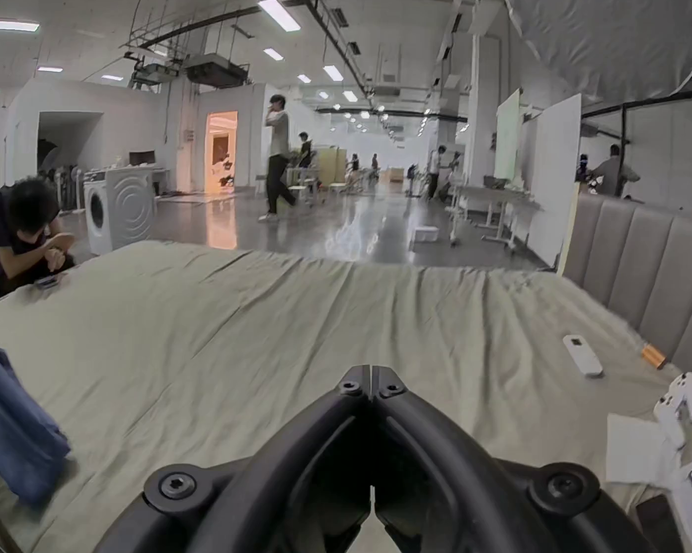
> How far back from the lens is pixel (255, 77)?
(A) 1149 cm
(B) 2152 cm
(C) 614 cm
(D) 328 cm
C
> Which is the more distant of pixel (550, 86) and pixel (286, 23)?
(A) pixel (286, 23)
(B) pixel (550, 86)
B
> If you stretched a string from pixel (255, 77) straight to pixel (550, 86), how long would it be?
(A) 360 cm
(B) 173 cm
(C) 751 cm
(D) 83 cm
C
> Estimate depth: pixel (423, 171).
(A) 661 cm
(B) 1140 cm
A
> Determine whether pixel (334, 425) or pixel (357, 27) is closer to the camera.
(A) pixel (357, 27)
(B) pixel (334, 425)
B
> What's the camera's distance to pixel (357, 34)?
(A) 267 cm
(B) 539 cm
B
